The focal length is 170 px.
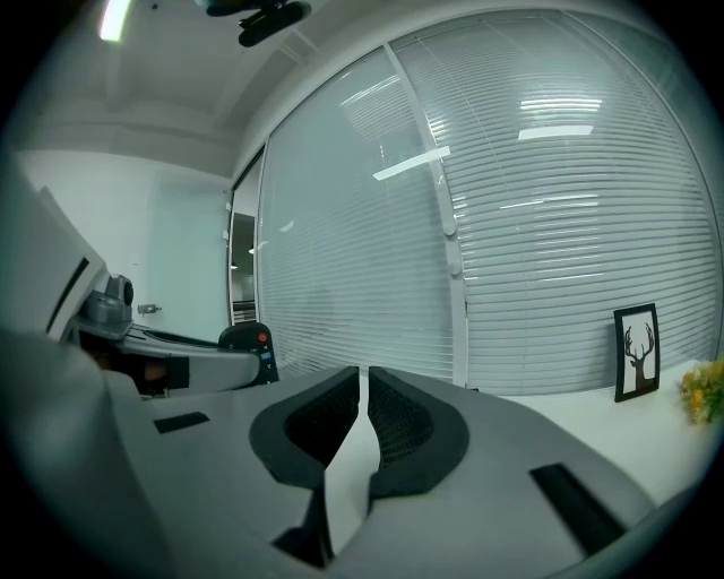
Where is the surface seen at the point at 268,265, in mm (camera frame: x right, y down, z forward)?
(-563, -128, 947)

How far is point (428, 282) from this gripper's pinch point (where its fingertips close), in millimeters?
396

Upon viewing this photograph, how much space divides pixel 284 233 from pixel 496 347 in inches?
39.15

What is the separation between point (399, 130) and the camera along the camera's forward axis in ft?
1.528

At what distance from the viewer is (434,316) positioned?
44.1 centimetres

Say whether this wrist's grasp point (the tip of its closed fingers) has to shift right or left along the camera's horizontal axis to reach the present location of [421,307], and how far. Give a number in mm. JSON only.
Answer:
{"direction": "right", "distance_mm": 171}

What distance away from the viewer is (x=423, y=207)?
44.6cm

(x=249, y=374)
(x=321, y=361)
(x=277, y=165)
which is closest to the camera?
(x=249, y=374)

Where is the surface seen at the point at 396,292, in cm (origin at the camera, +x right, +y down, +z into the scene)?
(10.1, 1.7, 50.2)

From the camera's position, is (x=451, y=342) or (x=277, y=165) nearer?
(x=451, y=342)

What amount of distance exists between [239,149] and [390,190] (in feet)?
8.555

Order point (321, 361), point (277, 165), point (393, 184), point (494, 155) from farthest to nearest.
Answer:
point (277, 165)
point (321, 361)
point (393, 184)
point (494, 155)

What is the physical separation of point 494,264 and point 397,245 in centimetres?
26.8

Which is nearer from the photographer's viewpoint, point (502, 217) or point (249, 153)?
point (502, 217)

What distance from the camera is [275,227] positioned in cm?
90.2

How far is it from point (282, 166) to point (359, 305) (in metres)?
1.010

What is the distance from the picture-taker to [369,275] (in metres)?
0.554

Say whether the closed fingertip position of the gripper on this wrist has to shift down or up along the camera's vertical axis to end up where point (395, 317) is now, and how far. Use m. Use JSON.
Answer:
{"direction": "down", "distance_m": 0.040}

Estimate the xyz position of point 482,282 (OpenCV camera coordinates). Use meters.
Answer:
(0.295, -0.011, 0.371)

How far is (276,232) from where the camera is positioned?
895 millimetres

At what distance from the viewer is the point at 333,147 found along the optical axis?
64.1cm

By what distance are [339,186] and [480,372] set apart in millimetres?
781

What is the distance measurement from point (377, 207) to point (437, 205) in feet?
0.631

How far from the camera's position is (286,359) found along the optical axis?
34.21 inches

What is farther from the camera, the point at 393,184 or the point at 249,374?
the point at 393,184

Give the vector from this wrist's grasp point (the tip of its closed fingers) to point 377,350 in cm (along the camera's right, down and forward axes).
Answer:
(5.5, 15.7, 43.7)

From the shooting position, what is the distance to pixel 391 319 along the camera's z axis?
1.684 feet
